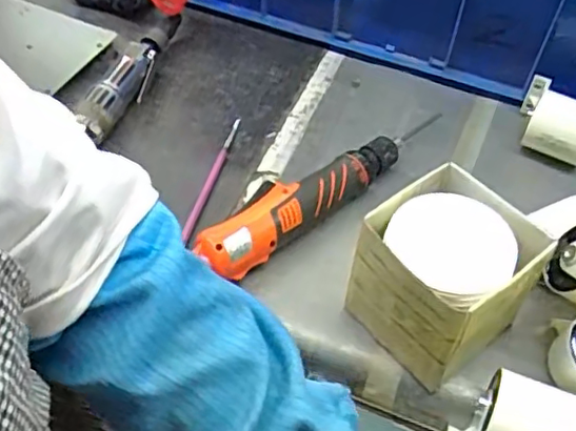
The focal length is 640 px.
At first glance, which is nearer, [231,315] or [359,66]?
[231,315]

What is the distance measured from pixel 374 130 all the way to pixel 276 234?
166 mm

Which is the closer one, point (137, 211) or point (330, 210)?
point (137, 211)

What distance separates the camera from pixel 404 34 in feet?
2.272

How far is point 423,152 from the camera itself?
64.9cm

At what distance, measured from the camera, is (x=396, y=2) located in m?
0.674

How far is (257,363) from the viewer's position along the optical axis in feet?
1.088

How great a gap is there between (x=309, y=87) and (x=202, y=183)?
15.5 centimetres

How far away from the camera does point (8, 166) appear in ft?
0.828

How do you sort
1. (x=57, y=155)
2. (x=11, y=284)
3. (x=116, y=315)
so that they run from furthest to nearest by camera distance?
(x=116, y=315) > (x=57, y=155) > (x=11, y=284)

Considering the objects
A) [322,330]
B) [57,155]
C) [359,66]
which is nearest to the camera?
[57,155]

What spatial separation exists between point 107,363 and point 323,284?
0.262 m

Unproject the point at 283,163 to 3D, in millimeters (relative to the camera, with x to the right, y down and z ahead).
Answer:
(-4, -52, 639)

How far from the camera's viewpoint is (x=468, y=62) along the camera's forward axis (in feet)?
2.283

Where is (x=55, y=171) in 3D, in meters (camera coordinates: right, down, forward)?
(-0.099, -0.019, 0.276)

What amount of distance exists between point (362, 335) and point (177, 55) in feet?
1.279

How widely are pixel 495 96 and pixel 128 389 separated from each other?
546mm

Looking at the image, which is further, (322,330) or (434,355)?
(322,330)

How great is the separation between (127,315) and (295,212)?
0.261 m

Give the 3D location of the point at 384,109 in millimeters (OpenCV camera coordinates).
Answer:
(101, -111, 671)

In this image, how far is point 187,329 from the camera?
32.4 centimetres

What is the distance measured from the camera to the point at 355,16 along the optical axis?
709 millimetres

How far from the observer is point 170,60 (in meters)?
0.720
